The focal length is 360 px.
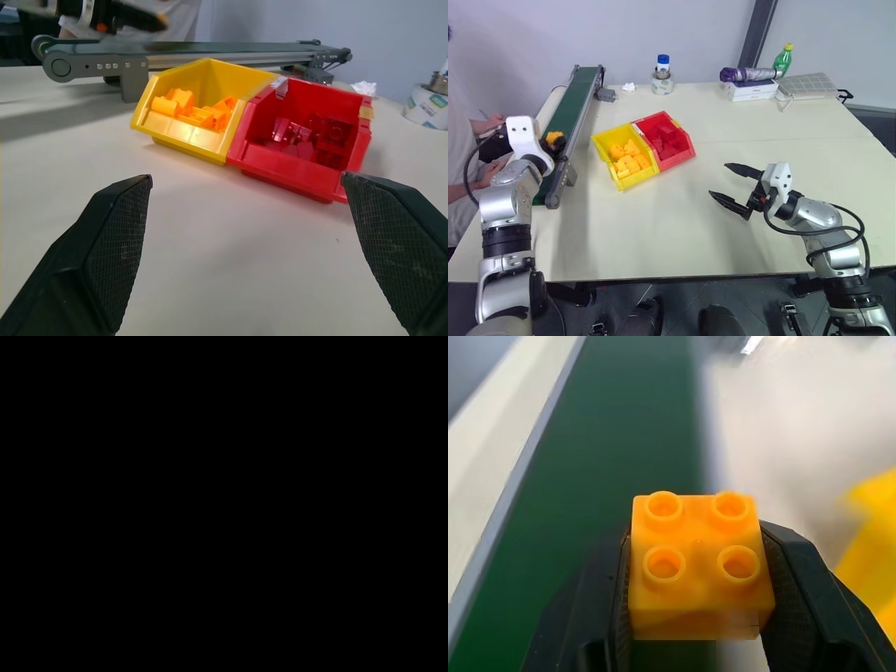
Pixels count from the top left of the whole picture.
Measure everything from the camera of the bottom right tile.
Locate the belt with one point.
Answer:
(630,408)

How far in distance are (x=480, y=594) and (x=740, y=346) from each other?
0.376m

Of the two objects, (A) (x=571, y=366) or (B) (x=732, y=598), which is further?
(A) (x=571, y=366)

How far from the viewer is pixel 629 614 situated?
0.076m

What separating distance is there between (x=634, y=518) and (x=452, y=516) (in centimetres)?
18.3

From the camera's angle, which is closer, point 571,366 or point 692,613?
point 692,613

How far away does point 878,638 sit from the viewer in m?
0.063

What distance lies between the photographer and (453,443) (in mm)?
269

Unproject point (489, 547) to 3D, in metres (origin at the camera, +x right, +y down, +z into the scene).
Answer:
(-0.058, 0.014, 0.112)

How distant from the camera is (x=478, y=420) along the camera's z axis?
11.59 inches

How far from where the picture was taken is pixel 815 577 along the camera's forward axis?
70mm

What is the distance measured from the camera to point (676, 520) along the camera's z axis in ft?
0.293

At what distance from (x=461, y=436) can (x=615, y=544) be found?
10.00 inches

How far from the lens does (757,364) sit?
0.400m

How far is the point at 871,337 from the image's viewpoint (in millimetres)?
442

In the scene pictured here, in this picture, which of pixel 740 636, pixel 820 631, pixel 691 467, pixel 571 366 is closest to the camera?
pixel 820 631

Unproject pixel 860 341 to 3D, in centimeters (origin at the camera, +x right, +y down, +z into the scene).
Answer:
(23.3, -20.2, 45.3)

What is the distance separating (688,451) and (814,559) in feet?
0.285
